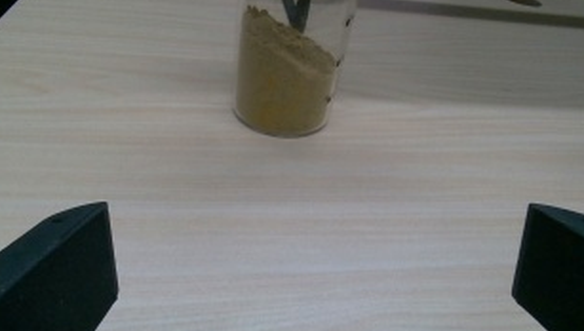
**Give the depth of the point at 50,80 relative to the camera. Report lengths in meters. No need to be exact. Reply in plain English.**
0.25 metres or so.

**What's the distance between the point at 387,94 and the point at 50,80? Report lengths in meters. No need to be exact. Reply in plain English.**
It's about 0.23 metres.

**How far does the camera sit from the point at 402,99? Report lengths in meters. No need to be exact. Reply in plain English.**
It's 0.30 metres away.

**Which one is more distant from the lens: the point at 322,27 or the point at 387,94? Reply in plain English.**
The point at 387,94, I'd say.

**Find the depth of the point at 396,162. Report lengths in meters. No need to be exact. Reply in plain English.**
Close to 0.24 metres.

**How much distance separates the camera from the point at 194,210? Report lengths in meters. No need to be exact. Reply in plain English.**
Close to 0.18 metres.

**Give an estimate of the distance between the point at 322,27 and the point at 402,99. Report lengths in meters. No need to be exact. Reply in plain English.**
It comes to 0.11 metres.

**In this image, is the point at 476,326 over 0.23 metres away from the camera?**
No.

